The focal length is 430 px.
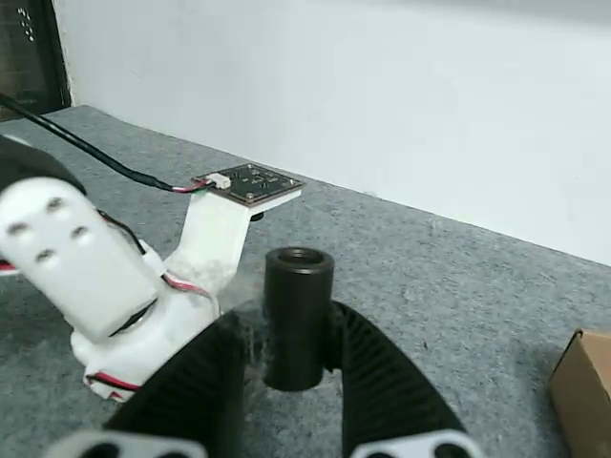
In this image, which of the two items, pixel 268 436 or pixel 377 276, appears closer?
pixel 268 436

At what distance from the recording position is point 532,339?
1.027ft

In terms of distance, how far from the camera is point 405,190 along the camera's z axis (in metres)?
0.48

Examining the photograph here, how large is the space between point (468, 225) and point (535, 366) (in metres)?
0.19

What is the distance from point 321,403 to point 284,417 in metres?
0.02

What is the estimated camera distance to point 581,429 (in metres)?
0.23

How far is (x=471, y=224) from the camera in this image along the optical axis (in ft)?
1.51

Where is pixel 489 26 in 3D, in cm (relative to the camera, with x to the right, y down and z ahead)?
(15.2, -17.9, 38.0)

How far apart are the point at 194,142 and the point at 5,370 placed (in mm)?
409

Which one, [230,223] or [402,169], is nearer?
[230,223]

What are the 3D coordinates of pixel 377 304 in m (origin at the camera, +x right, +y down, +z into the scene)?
(0.047, 0.058, 0.330)

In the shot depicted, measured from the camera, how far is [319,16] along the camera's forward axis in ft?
1.47

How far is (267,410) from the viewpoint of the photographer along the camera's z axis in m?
0.24

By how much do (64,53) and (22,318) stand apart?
527 mm

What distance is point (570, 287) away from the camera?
375 millimetres

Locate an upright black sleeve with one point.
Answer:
[297,316]

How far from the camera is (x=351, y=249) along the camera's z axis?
398 millimetres

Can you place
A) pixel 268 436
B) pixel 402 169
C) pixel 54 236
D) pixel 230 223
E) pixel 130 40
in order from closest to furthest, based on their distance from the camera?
pixel 54 236 < pixel 230 223 < pixel 268 436 < pixel 402 169 < pixel 130 40
